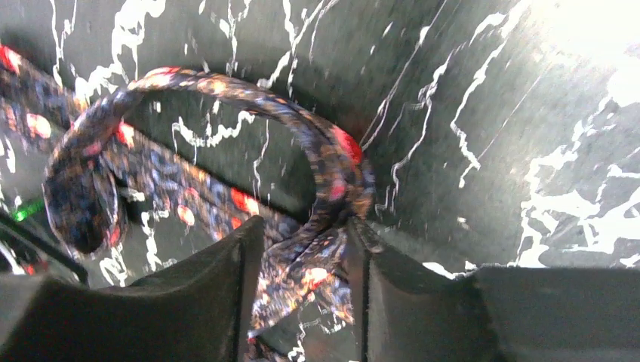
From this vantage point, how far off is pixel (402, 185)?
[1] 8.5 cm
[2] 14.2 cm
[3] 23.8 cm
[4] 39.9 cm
[2] 14.2 cm

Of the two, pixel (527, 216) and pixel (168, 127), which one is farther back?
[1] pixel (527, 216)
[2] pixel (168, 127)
[2] pixel (168, 127)

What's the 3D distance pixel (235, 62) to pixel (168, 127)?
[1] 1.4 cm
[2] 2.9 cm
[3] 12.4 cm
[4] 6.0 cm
[4] 6.0 cm

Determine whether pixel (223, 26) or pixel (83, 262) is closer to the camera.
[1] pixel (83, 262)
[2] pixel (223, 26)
[2] pixel (223, 26)

